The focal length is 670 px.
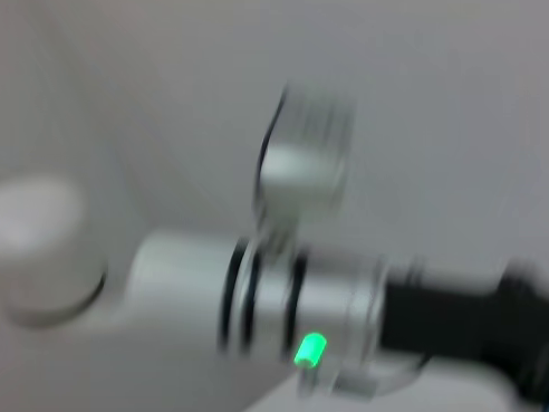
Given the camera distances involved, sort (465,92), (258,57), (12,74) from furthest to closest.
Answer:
(12,74)
(258,57)
(465,92)

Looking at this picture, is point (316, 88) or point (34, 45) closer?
point (316, 88)

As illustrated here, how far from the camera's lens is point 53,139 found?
1.220 meters

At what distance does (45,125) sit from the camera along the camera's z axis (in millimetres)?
1206

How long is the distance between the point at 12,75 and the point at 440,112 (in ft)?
2.667

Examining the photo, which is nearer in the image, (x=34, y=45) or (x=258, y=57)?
(x=258, y=57)

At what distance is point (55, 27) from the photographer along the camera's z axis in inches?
46.51

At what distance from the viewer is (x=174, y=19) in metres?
0.884

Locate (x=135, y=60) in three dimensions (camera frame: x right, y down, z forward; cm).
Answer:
(-21.0, -22.0, 104.1)

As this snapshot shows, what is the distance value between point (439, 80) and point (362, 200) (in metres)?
0.238

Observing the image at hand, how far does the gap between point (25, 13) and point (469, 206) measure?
850mm

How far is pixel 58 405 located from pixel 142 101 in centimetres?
61.4

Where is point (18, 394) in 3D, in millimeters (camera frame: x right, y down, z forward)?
(-471, 348, 1290)

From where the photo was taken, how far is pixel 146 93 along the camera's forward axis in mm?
1082

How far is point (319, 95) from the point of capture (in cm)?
72.6

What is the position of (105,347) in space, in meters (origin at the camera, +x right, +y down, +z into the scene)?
(-0.325, 0.274, 1.335)

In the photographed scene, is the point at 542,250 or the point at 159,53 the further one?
the point at 159,53

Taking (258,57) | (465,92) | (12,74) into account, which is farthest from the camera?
(12,74)

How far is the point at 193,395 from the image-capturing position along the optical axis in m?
1.390

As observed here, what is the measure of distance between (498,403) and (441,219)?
18.4cm

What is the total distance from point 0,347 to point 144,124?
490mm

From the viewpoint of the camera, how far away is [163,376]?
1373 mm

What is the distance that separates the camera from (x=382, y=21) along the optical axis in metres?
0.585
